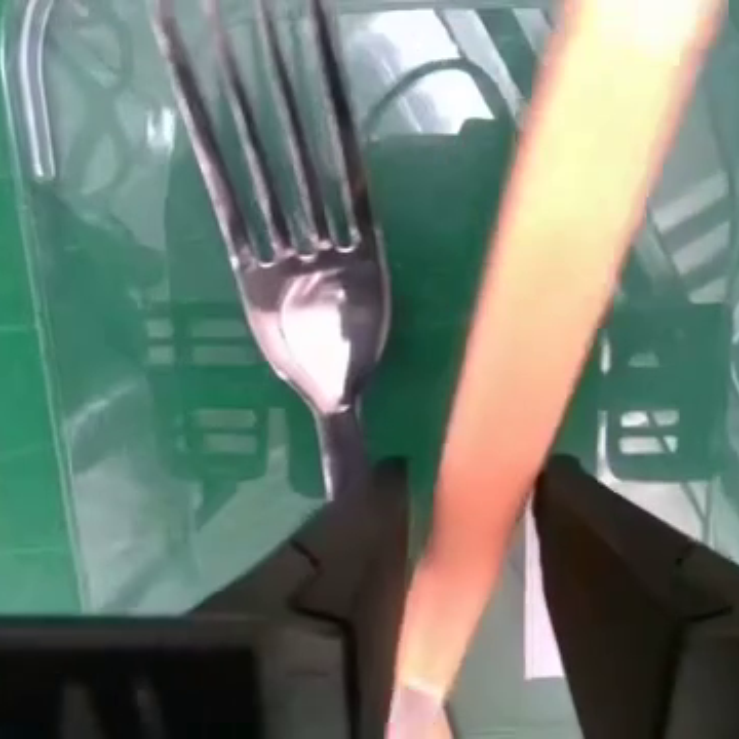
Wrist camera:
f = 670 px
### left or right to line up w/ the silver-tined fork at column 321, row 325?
left

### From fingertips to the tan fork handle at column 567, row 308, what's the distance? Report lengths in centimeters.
about 3.6 centimeters

